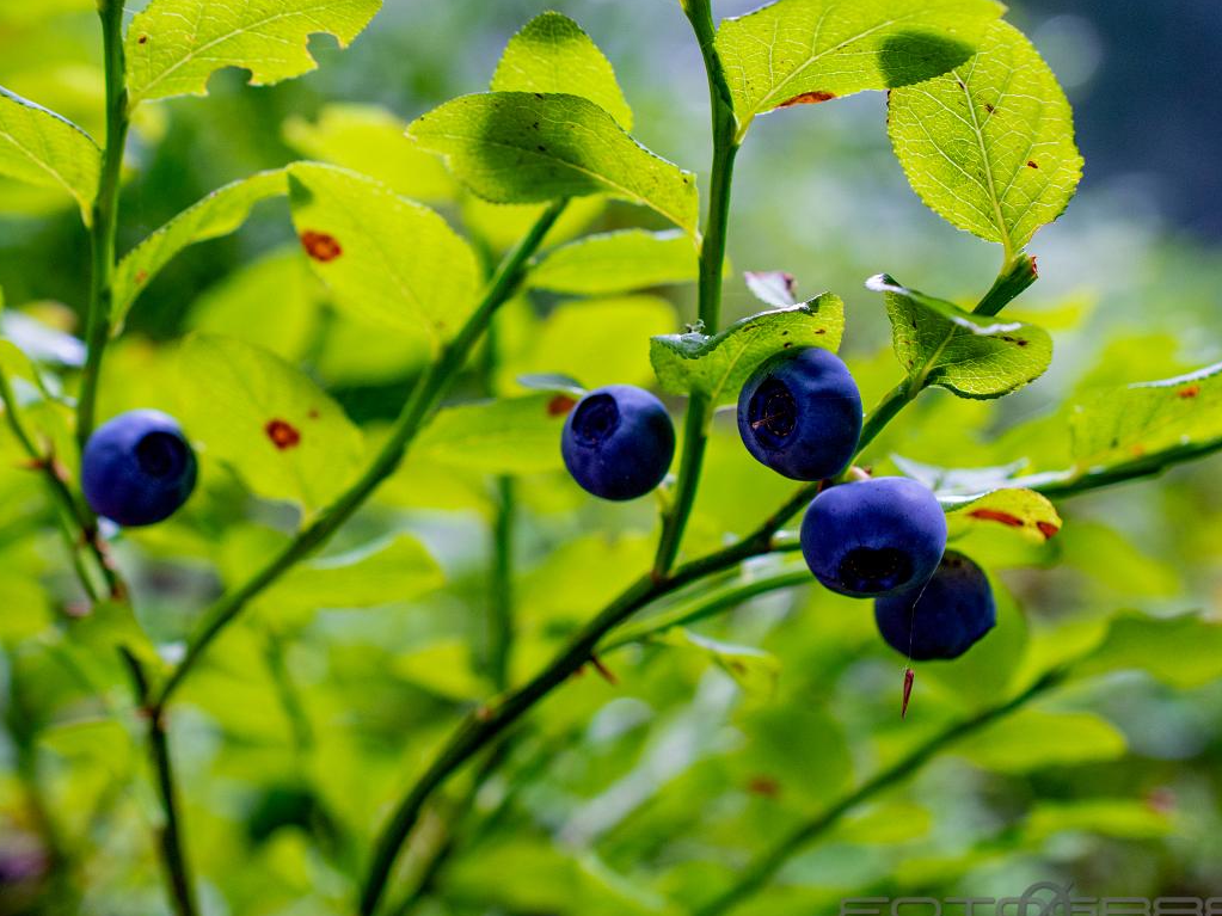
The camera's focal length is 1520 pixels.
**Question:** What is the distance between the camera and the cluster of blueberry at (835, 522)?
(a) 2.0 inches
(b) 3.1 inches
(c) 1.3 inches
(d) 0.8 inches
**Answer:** b

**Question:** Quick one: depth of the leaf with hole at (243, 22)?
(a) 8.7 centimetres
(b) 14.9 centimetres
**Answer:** a

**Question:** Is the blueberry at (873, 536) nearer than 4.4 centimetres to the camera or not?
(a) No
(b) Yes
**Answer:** a

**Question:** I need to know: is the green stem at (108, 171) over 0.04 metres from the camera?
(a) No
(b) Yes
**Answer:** b

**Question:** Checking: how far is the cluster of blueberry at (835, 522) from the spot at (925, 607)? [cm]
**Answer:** 1.7 centimetres.

